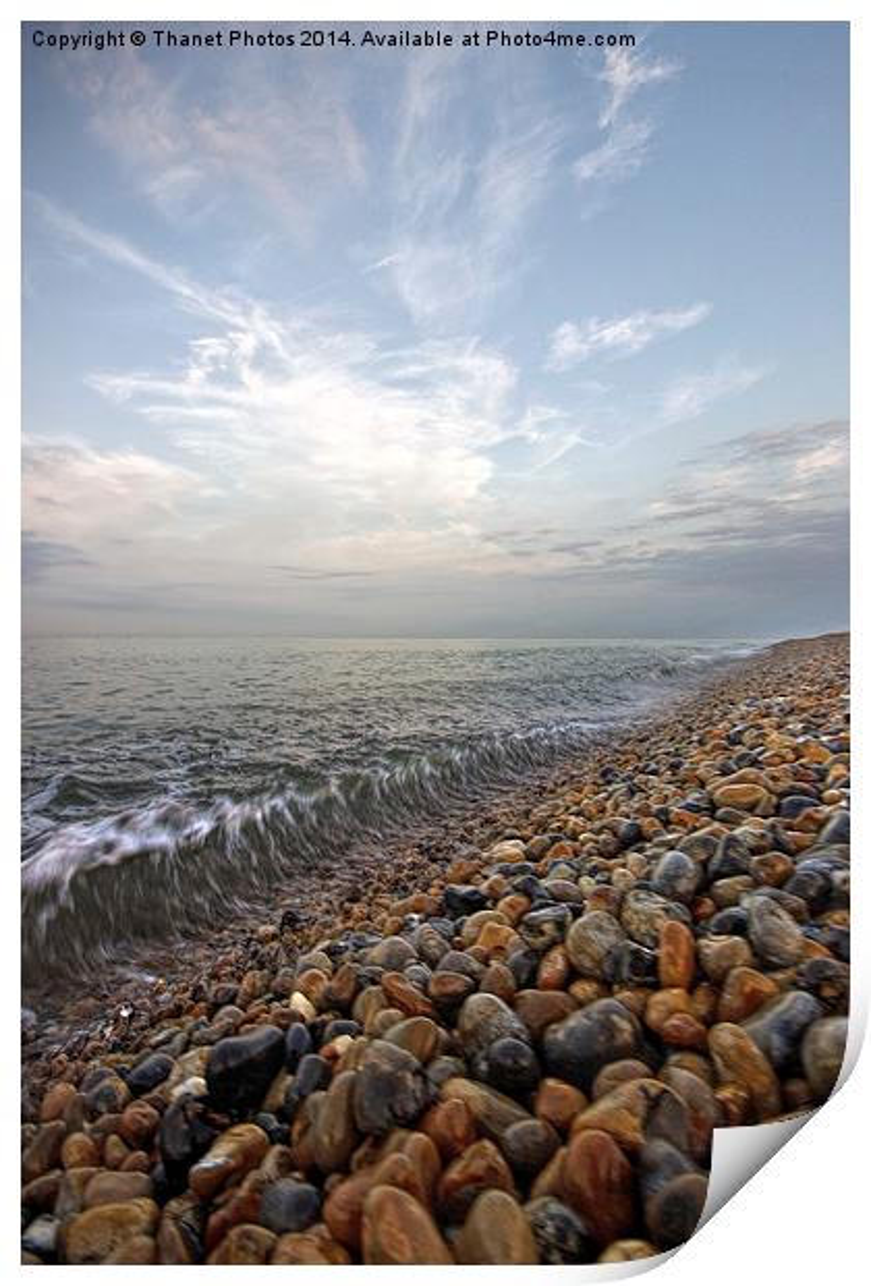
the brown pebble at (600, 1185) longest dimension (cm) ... 6.3
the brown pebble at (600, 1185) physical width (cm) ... 4.0
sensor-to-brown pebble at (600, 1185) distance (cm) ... 43.7
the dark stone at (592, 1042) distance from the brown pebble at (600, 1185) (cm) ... 7.2
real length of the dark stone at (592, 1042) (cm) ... 6.2
